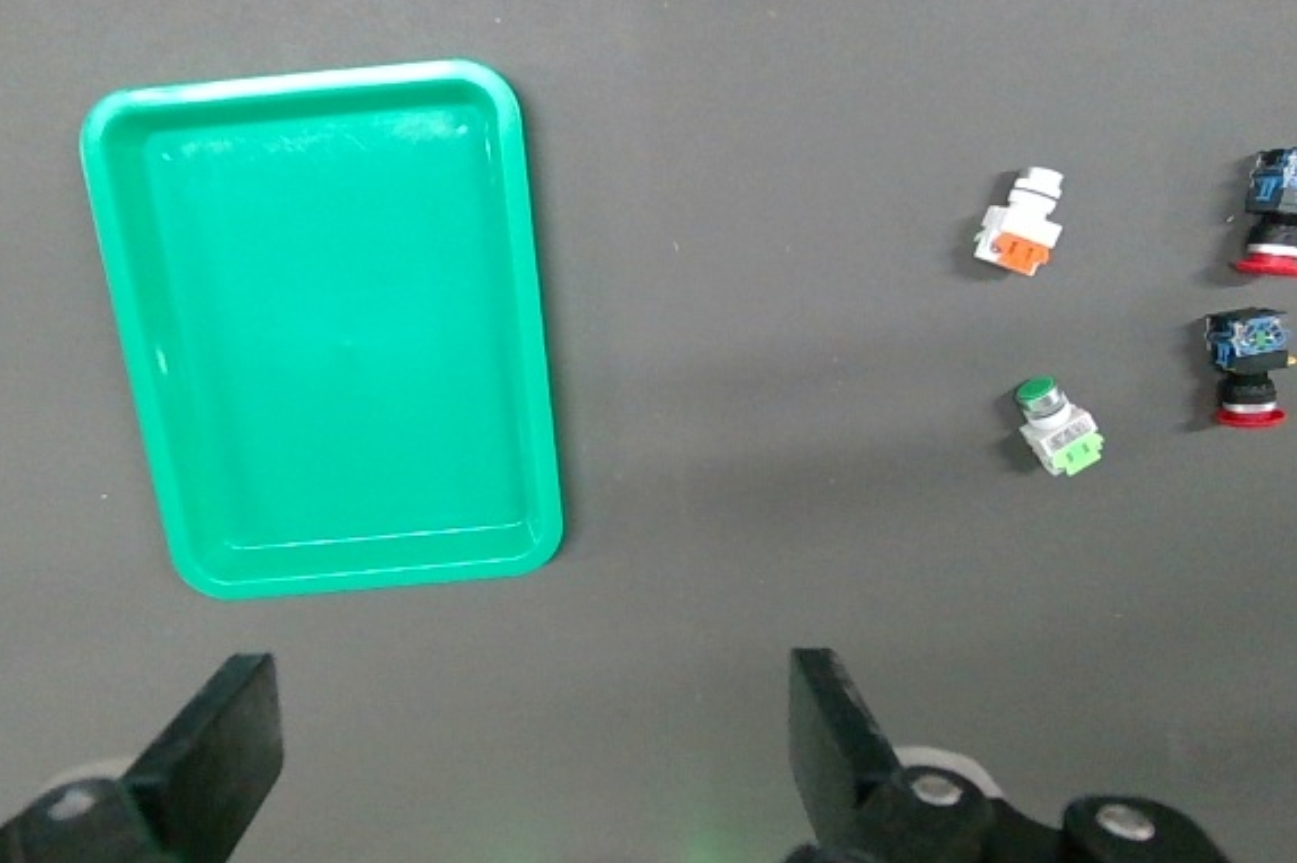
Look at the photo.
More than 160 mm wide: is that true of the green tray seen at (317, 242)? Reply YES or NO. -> YES.
